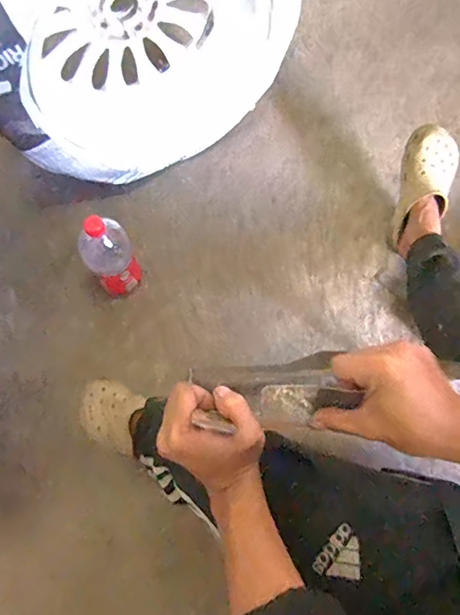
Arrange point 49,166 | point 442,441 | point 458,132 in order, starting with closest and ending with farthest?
point 442,441 → point 49,166 → point 458,132

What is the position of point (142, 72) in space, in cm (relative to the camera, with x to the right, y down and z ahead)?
(-19.4, -52.7, 105.6)

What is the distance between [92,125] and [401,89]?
0.76 m

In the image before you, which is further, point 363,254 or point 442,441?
point 363,254

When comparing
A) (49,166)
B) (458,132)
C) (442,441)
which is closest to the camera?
(442,441)

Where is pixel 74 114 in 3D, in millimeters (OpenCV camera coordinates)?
(-323, -404, 994)

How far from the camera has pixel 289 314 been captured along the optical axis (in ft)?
3.31

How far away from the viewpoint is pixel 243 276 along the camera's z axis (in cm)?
101.9

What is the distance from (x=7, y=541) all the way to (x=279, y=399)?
748mm

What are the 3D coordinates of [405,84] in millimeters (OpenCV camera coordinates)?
(445, -566, 1172)

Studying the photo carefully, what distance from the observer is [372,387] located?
35.5cm

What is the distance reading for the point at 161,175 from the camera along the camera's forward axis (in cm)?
110.3

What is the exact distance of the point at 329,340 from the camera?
0.99 metres

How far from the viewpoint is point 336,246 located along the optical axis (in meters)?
1.05

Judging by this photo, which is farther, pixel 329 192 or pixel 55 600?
pixel 329 192

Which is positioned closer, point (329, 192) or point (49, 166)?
point (49, 166)

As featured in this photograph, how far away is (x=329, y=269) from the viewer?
1038 millimetres

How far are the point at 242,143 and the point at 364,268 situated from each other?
0.41m

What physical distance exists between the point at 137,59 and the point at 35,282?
0.53 m

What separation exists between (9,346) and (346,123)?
91.0cm

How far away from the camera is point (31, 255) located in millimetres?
1097

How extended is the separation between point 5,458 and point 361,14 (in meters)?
1.43

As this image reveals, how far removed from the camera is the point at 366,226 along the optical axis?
107.0cm
